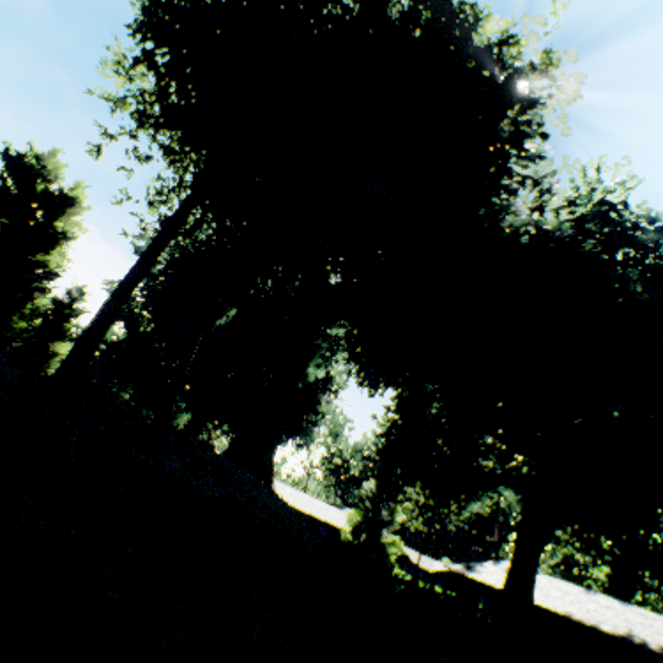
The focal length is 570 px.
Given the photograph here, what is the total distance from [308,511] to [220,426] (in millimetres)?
20033

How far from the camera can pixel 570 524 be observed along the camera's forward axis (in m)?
37.2

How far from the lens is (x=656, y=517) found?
36.1 metres

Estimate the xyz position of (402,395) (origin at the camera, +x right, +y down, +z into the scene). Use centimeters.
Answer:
(508, 459, 4263)

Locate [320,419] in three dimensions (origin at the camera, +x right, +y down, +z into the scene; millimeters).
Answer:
(-1189, 8722, 57543)

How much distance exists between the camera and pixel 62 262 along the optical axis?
5013 centimetres

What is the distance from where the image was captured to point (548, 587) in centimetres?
4215

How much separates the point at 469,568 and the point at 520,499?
9591 millimetres

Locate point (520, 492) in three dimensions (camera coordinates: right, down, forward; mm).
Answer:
(11496, 9771, 36850)

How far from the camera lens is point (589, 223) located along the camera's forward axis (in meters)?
26.9

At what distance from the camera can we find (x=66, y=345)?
5792 centimetres

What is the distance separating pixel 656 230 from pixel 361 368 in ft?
57.8

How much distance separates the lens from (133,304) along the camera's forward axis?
58.6m

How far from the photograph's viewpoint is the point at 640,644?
33.2m

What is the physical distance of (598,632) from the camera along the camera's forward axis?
36241mm
